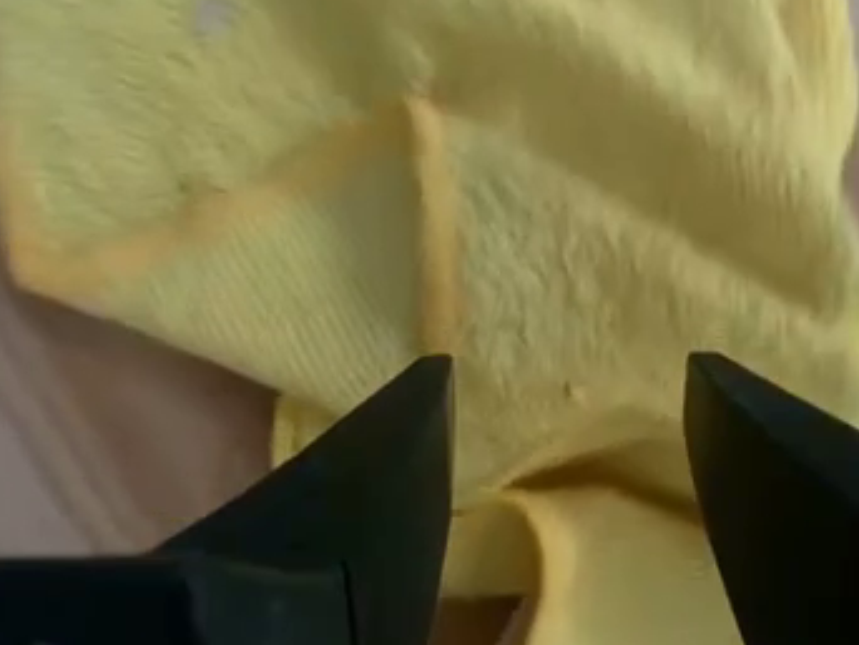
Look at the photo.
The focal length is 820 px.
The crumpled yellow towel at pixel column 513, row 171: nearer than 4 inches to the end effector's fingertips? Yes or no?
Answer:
yes
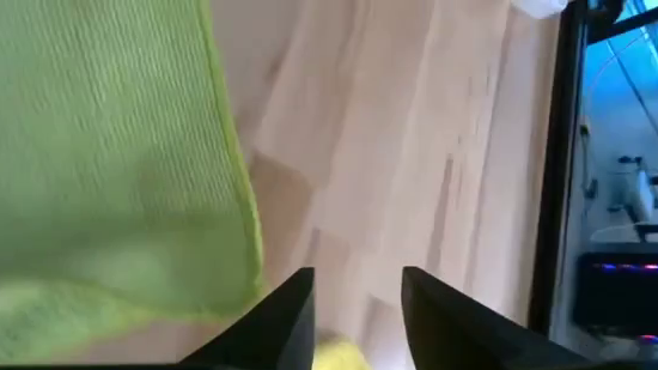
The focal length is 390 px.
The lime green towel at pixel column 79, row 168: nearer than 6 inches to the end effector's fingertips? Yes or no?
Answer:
yes
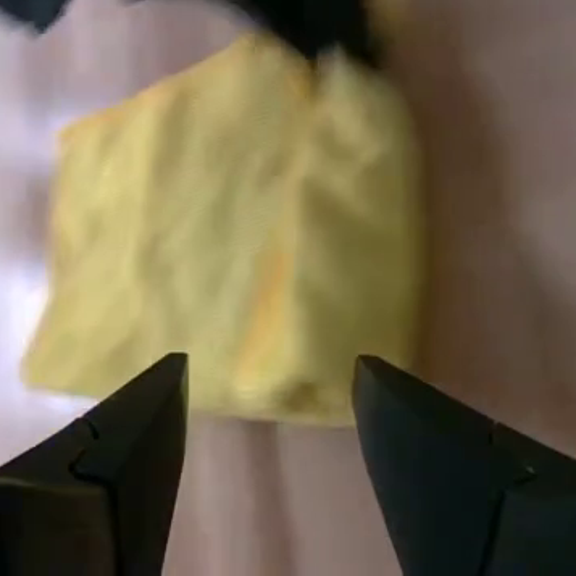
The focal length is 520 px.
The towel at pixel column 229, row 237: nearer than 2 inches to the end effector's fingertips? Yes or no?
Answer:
no
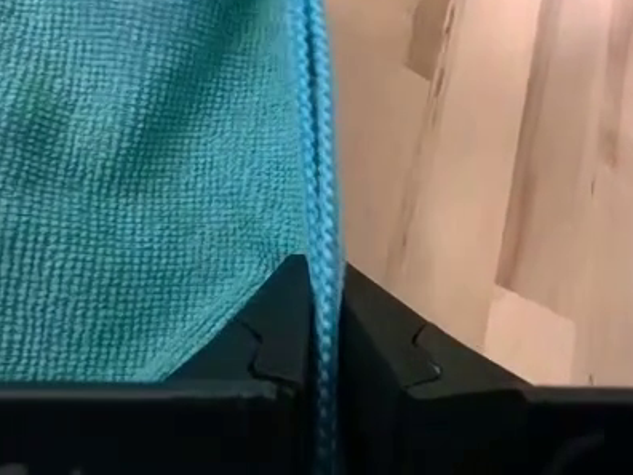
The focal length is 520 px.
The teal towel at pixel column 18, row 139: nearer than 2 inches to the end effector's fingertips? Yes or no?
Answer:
no
